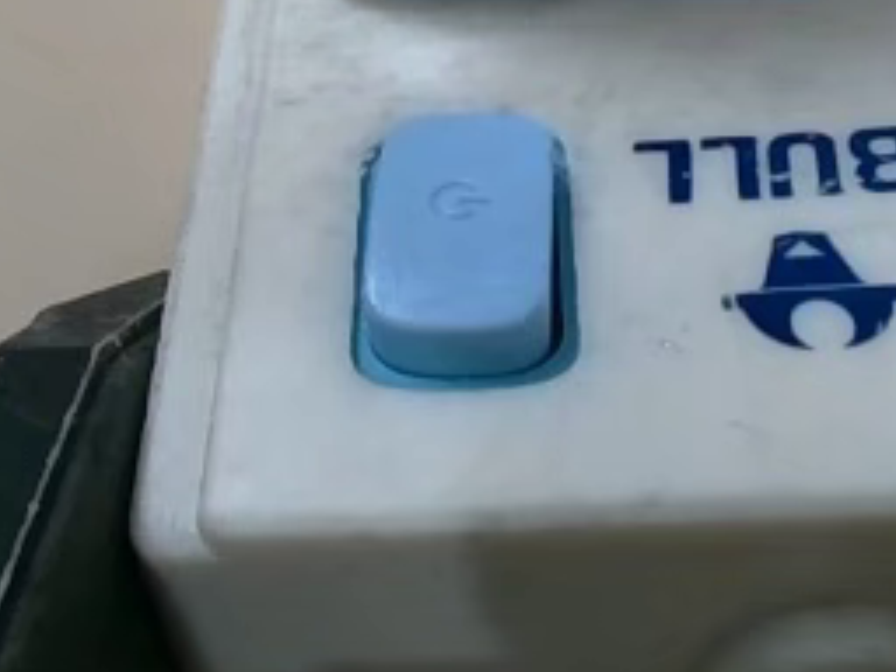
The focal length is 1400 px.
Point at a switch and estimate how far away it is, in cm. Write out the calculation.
Location: (460, 229)
Edge pixels: (365, 246), (554, 246)
Size in the image = 554 - 365 = 189 px
True size ≈ 1.0 cm
Depth = focal length * true size / size in the image = 1400 * 1.0 / 189 = 7.4 cm
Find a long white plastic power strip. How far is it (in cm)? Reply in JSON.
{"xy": [761, 498], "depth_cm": 7.1}
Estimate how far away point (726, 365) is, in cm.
7.6
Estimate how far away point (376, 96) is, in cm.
9.0
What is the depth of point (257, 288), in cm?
8.0
